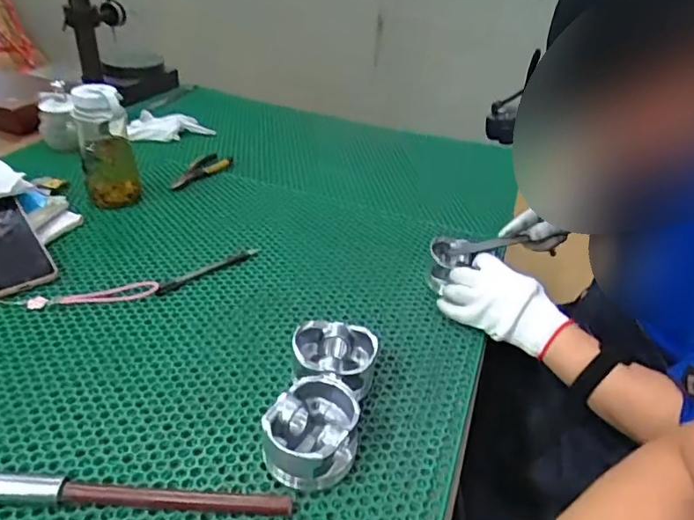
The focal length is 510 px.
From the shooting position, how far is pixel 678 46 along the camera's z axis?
52.0 cm

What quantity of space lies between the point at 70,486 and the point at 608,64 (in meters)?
0.65

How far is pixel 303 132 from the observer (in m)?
1.15

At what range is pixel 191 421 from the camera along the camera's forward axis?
50.1 centimetres

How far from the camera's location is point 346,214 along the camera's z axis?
2.737ft

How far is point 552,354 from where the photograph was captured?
22.59 inches

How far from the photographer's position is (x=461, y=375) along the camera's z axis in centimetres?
56.7

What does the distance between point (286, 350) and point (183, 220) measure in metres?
0.33

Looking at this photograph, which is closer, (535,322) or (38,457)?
(38,457)

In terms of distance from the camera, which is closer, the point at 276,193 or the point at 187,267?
the point at 187,267

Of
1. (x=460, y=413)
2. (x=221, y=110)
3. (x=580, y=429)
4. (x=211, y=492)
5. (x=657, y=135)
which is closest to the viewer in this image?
(x=211, y=492)

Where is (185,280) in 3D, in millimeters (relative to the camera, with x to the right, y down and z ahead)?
(-208, 26, 671)

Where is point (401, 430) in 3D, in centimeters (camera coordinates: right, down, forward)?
(5.4, 16.7, 50.2)

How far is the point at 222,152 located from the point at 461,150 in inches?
19.95

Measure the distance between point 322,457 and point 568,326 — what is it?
1.083 feet

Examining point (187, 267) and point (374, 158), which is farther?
point (374, 158)

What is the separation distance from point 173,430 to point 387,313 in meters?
0.28

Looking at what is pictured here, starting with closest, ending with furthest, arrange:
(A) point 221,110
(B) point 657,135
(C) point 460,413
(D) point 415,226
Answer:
(C) point 460,413 → (B) point 657,135 → (D) point 415,226 → (A) point 221,110

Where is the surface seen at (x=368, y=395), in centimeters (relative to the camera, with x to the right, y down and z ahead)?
(2.3, 14.1, 53.4)

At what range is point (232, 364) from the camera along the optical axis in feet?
1.84

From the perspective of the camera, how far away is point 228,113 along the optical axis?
1.17 m

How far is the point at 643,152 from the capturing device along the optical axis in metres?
0.61

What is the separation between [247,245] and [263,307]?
144mm
